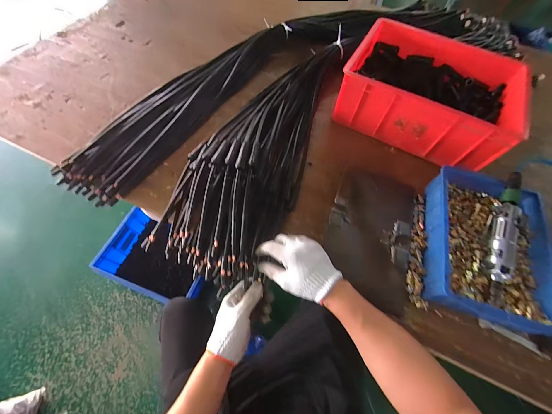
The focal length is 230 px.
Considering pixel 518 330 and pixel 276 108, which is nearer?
pixel 518 330

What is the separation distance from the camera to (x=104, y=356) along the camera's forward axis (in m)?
1.016

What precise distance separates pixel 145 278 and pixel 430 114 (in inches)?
47.44

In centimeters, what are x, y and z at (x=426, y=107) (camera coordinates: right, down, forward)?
(34.5, -22.7, 53.5)

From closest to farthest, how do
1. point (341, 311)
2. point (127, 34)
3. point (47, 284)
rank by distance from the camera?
1. point (341, 311)
2. point (127, 34)
3. point (47, 284)

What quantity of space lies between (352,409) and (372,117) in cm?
67.4

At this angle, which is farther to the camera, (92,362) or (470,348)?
(92,362)

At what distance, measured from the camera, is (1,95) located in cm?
65.5

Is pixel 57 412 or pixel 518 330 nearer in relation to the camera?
pixel 518 330

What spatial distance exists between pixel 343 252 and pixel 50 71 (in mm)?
996

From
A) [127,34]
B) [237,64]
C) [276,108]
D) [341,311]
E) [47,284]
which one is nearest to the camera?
[341,311]

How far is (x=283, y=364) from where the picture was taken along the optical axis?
555mm

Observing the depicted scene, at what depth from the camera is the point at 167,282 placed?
3.465ft

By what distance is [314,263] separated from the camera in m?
0.406

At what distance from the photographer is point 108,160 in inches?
20.79

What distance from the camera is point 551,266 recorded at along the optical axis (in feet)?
1.387

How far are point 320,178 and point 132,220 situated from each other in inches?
40.19

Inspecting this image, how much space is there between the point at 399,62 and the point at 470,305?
67.4cm

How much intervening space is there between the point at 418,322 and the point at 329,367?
229mm

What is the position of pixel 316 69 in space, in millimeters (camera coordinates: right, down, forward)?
(120, -408, 693)

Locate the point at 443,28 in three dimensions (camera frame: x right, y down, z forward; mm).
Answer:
(723, -769, 1007)

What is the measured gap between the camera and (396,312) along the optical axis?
1.455 ft

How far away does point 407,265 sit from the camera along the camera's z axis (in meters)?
0.469
